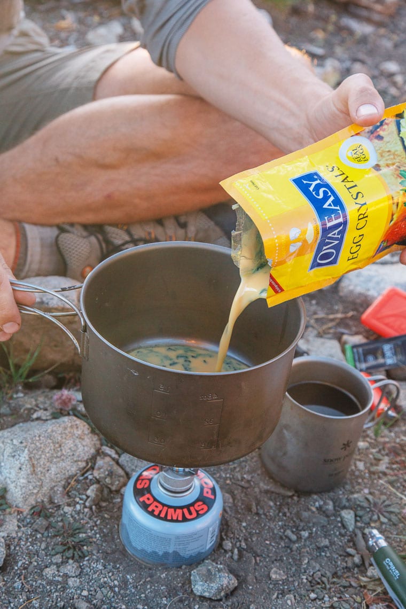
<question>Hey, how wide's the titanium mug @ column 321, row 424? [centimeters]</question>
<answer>7.1 centimeters.</answer>
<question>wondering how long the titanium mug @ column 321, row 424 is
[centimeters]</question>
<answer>11.4 centimeters.</answer>
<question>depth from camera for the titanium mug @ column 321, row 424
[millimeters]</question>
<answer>755 millimeters.</answer>
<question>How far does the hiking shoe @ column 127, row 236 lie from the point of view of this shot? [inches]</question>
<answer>36.5 inches.</answer>
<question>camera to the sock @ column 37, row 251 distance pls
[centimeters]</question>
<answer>90.1 centimeters.</answer>
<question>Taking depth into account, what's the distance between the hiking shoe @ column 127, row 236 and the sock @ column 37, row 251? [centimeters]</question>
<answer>9.1 centimeters.</answer>
